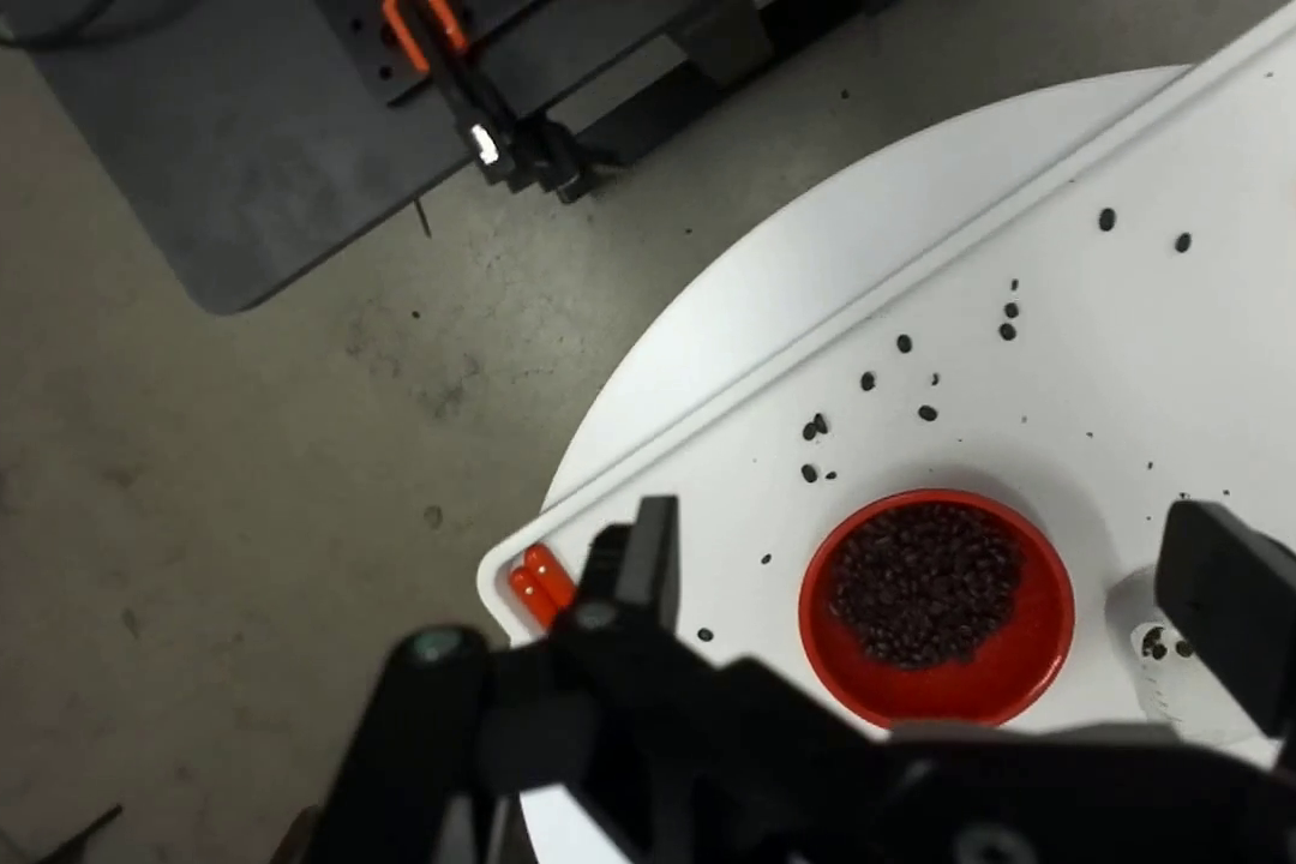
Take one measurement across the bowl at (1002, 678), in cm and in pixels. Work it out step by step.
Physical size: about 16.8 cm
Edge pixels: (798, 611), (1073, 605)
Apparent size = sqrt((1073 - 798)^2 + (611 - 605)^2) = 275 px
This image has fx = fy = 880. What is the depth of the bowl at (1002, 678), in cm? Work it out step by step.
Depth = focal length * physical size / apparent size = 880 * 16.8 / 275 = 53.8 cm
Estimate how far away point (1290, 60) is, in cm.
49.1
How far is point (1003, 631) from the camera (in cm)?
58.1
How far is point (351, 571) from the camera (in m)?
1.560
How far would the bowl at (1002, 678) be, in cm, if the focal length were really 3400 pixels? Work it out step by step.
Depth = focal length * physical size / apparent size = 3400 * 16.8 / 275 = 207.7 cm
